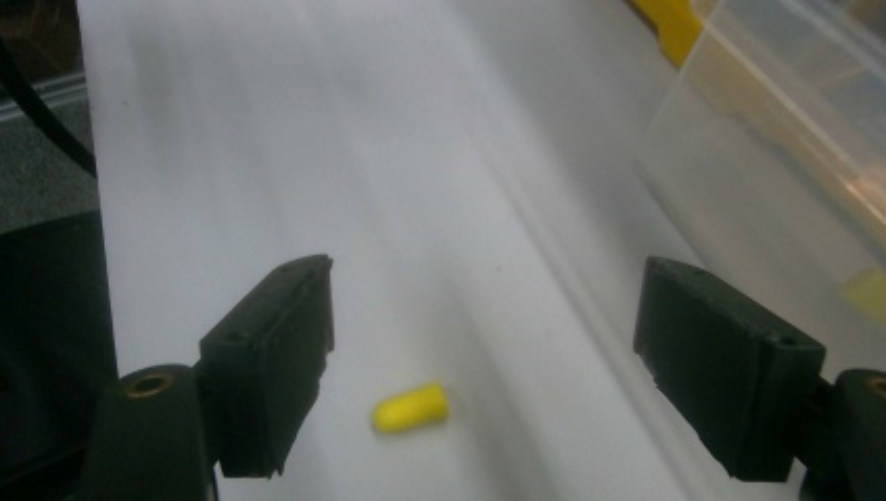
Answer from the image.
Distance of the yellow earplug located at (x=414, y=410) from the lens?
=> ~146 mm.
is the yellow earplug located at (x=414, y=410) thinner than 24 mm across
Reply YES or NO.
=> YES.
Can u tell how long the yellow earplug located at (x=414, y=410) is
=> ~25 mm.
